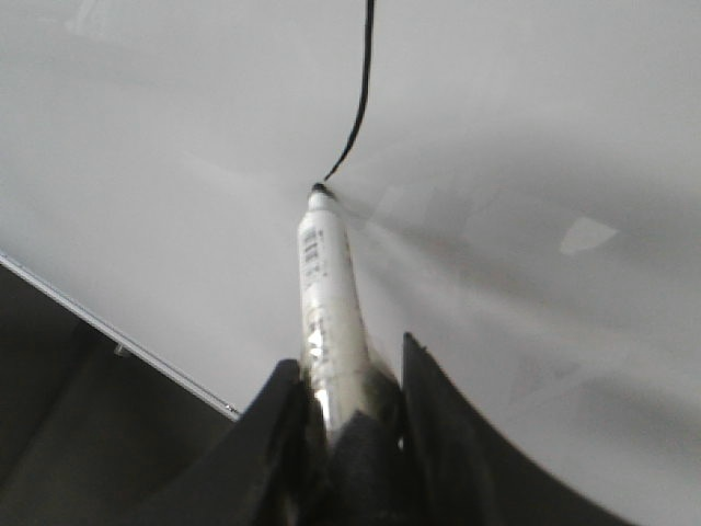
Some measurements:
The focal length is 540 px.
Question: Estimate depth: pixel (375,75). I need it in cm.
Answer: roughly 16.6 centimeters

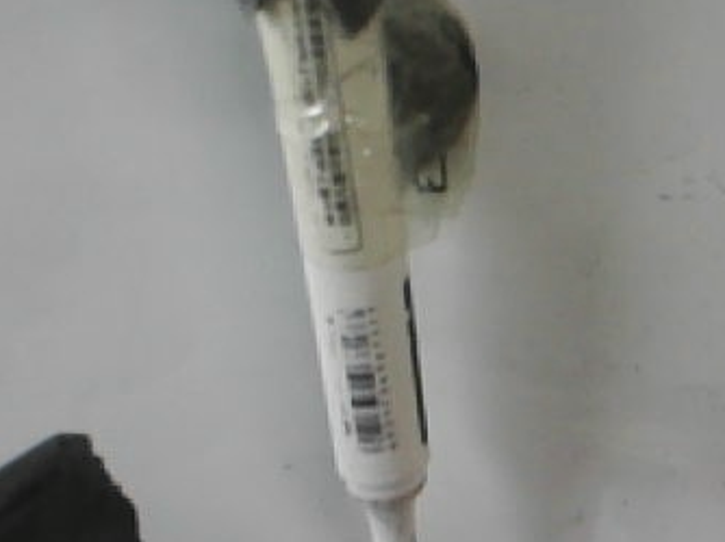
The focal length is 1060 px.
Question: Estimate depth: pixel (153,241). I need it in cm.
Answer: roughly 18.4 centimeters

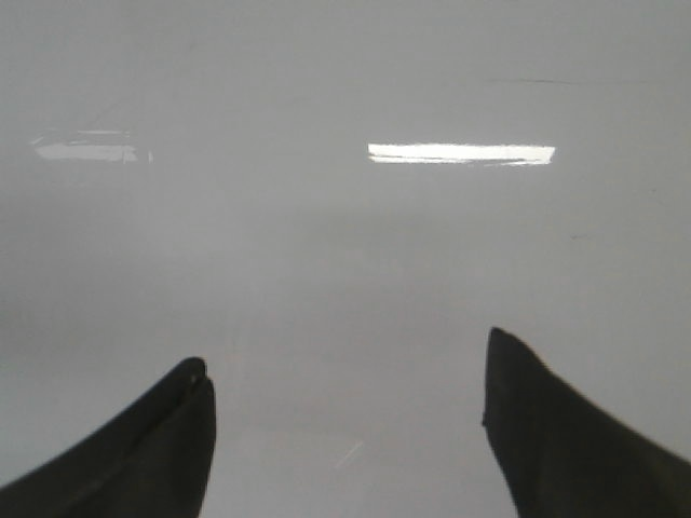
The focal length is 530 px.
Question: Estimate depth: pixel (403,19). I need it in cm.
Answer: roughly 34.5 centimeters

